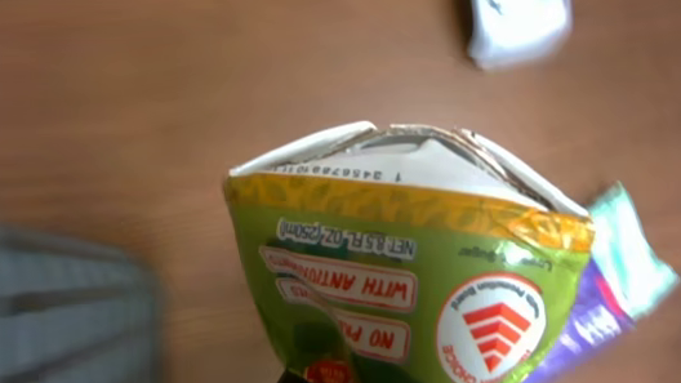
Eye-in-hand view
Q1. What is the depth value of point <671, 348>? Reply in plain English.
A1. 42.1 cm from the camera.

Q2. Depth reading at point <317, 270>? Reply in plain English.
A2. It's roughly 6.3 cm from the lens.

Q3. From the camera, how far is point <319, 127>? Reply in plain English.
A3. 46.2 cm from the camera.

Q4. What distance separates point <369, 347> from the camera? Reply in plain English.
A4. It's 6.0 cm away.

